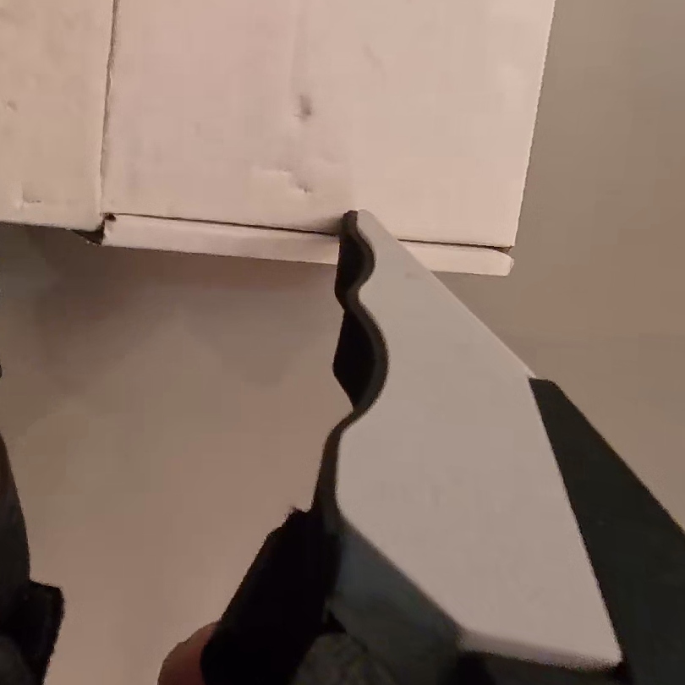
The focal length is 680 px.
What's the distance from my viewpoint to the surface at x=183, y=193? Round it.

Around 5 in.

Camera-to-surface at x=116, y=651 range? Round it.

It's about 8 in away.

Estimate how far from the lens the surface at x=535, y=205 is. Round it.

About 10 in from the camera.

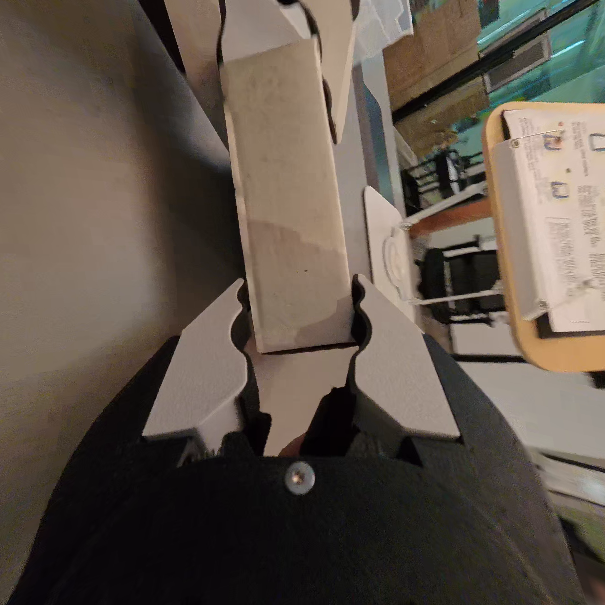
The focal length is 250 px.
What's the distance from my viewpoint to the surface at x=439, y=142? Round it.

Around 143 in.

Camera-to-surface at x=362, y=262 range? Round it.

It's about 14 in away.

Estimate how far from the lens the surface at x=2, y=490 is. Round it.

About 4 in from the camera.

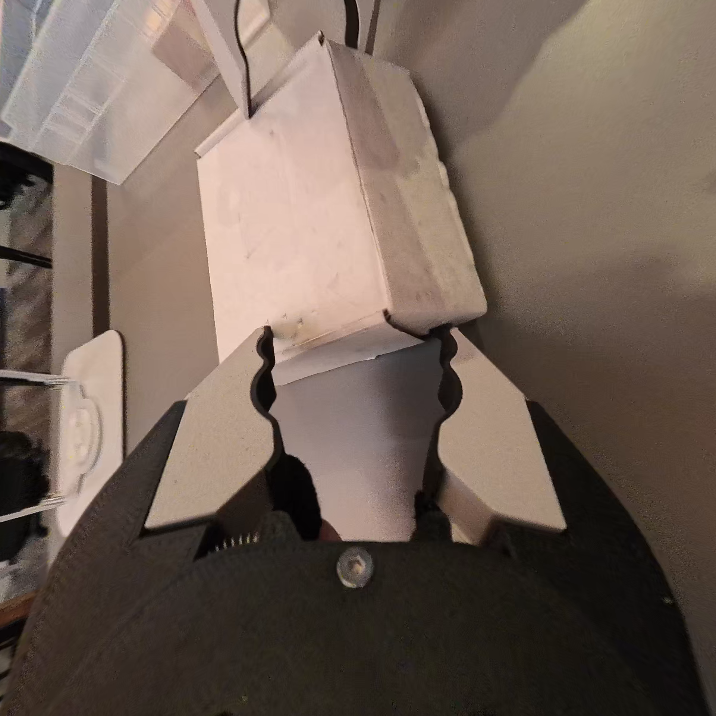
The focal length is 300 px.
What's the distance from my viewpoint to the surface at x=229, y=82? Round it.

Around 6 in.

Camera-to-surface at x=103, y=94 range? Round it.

It's about 11 in away.

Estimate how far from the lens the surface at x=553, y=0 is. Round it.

About 6 in from the camera.

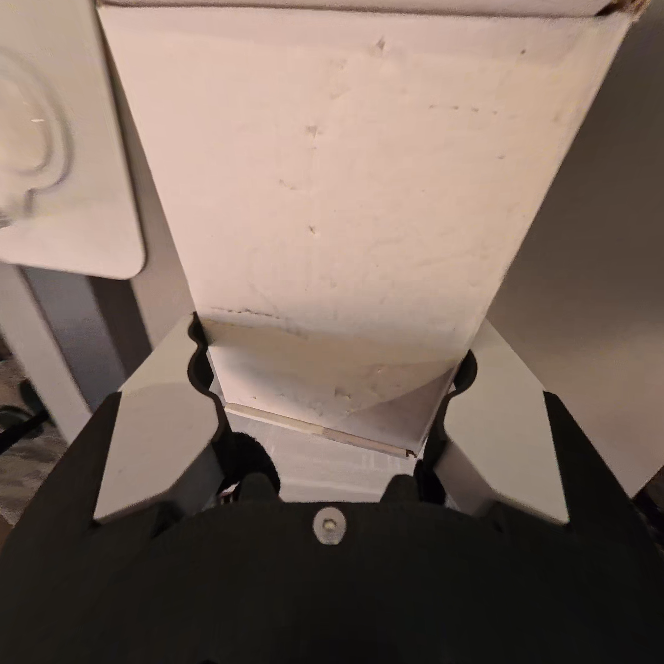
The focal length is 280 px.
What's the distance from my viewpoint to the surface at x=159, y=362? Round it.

Around 4 in.

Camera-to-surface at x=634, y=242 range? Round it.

It's about 8 in away.

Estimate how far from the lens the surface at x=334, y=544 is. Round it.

About 2 in from the camera.

